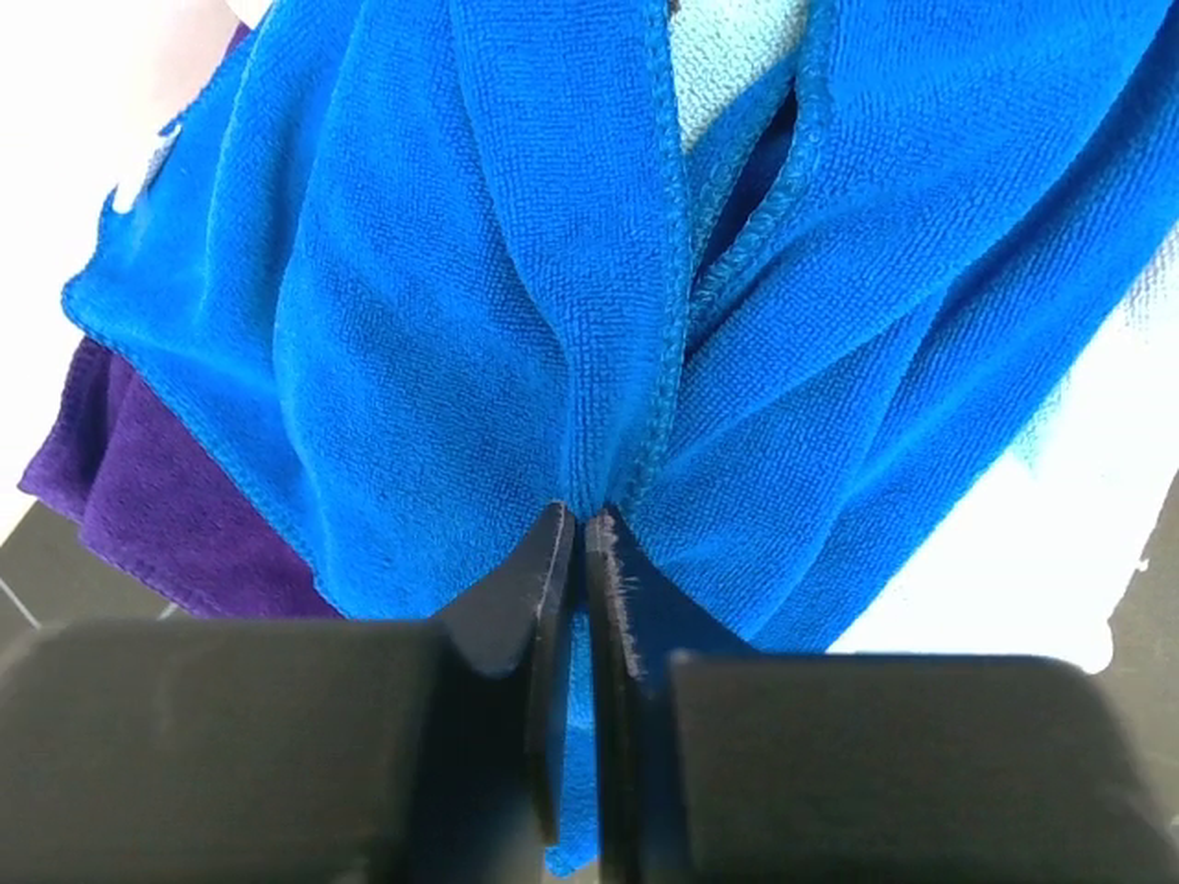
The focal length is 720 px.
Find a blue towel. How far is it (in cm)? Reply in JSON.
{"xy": [402, 277], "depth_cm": 16.3}
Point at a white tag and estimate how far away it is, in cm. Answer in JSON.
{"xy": [144, 166], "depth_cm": 20.9}
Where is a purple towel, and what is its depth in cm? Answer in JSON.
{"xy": [120, 468], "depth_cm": 20.7}
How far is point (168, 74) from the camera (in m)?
0.255
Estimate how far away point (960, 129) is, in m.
0.128
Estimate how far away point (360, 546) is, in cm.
18.2
